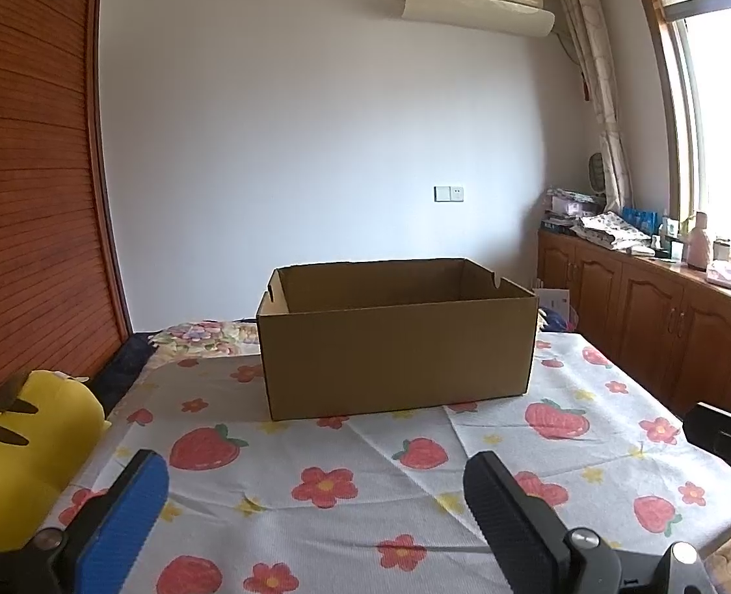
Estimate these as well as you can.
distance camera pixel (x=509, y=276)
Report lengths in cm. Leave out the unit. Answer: 228
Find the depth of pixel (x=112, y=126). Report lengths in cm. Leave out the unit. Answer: 174
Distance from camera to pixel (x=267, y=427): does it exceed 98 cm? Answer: no
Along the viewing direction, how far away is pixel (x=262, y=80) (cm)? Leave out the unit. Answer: 182
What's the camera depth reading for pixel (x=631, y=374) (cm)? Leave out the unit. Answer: 148
